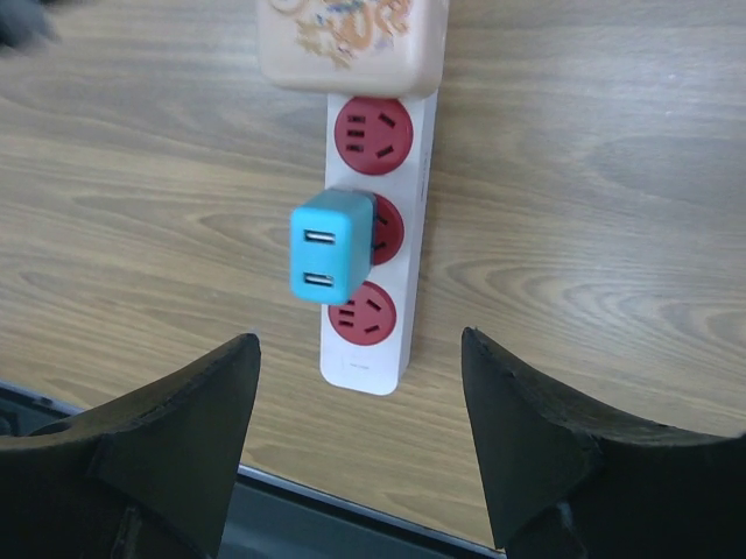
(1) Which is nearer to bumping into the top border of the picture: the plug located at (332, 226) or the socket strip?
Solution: the plug
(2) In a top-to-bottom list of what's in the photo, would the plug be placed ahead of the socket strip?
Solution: yes
